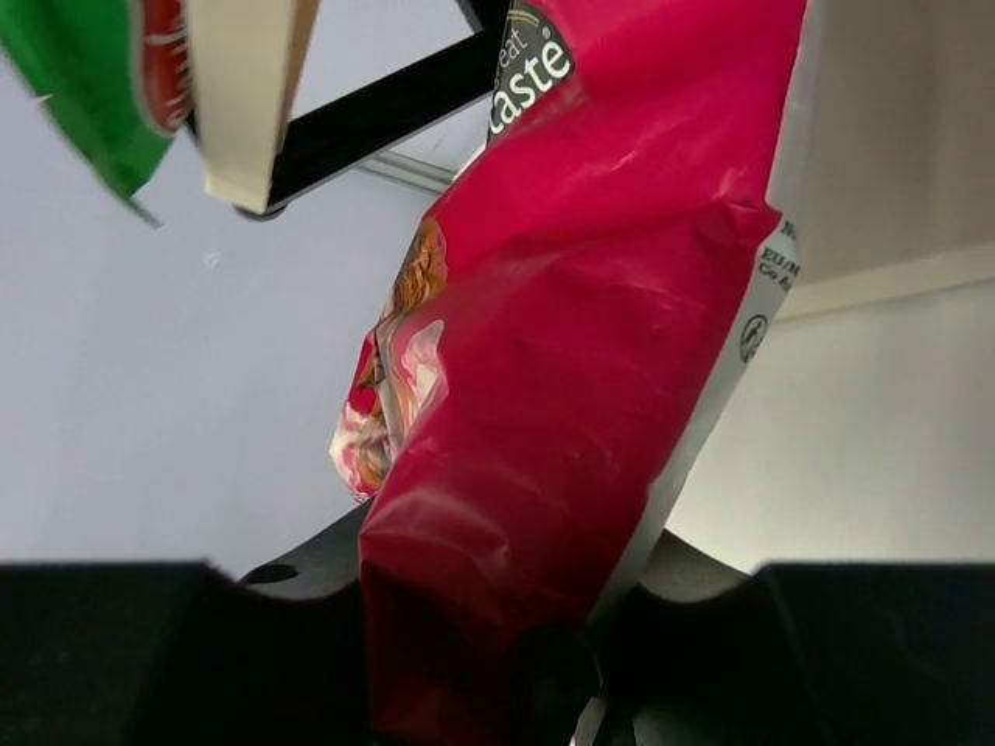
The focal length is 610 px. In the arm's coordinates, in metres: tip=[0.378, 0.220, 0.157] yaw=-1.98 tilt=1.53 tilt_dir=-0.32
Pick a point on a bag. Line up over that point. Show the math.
Bag: pixel (593, 286)
Where the gripper would land: (888, 542)
Error right in the picture: about 0.078 m (measured in the arm's xy plane; from this camera angle, the point appears left of the landing spot)
Error up in the picture: about -0.019 m (measured in the arm's xy plane; from this camera angle, the point appears above the landing spot)
Picture right, in the arm's axes = (cos(yaw), sin(yaw)) = (cos(-1.98), sin(-1.98)) = (-0.398, -0.917)
Picture up, in the arm's axes = (-sin(yaw), cos(yaw)) = (0.917, -0.398)
Move = error right * picture right + error up * picture up = 0.078 * (-0.398, -0.917) + (-0.019) * (0.917, -0.398) = (-0.048, -0.064) m
New position = tip + move = (0.378, 0.220) + (-0.048, -0.064) = (0.330, 0.156) m
Length of the move = sqrt((-0.048)^2 + (-0.064)^2) = 0.080 m
Lined up already (within 0.02 m)? 0.080 >= 0.02, so no
